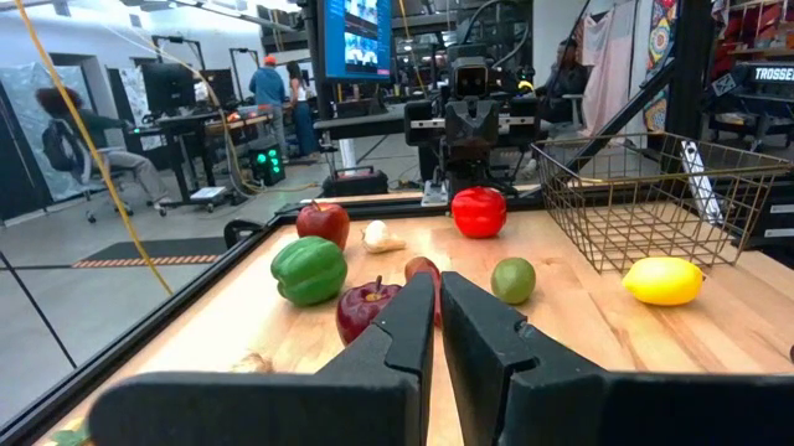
### If the small green fruit at (x=511, y=278) were nudged slightly to the left from the camera's view, would the small green fruit at (x=511, y=278) and the yellow lemon end up further apart or closer together?
Further apart.

### The small green fruit at (x=511, y=278) is not as close as the yellow lemon to which side edge of the photo, left or right?
Right.

